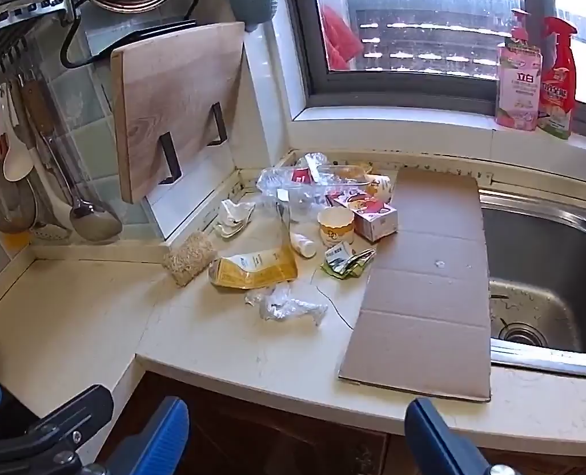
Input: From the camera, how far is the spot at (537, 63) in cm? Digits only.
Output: 50
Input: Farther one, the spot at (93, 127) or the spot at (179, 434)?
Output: spot at (93, 127)
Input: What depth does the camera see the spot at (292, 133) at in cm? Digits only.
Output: 77
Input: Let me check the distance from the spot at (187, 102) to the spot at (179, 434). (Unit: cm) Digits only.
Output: 49
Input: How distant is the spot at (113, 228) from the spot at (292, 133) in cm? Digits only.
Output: 43
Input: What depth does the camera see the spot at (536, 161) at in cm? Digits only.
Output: 59
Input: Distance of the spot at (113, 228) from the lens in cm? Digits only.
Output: 56
